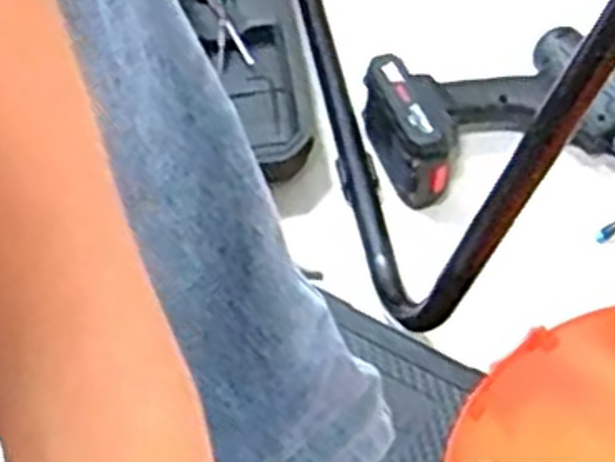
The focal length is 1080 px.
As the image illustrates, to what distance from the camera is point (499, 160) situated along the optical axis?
2.729 ft

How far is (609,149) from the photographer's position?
827 mm

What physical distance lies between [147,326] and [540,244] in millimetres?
683

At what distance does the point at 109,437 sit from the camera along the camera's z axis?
0.219 meters

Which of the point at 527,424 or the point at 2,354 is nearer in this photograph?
the point at 2,354

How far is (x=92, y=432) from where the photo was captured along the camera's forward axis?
0.217 meters

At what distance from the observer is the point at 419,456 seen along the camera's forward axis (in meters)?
0.679

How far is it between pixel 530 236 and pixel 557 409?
248mm

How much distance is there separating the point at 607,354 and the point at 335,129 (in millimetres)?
291

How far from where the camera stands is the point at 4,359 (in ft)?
0.717

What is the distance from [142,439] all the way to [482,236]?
0.477 metres

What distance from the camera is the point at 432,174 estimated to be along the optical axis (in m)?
0.789

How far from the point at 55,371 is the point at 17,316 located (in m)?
0.014

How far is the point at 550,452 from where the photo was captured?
2.137 ft

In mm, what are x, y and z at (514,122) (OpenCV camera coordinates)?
(159, -83, 825)

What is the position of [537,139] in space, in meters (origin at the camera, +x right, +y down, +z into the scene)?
(0.139, -0.055, 0.648)

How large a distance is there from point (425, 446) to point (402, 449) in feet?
0.049

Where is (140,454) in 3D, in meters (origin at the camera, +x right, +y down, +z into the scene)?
(-0.034, 0.046, 0.223)

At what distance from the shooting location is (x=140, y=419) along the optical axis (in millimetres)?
225
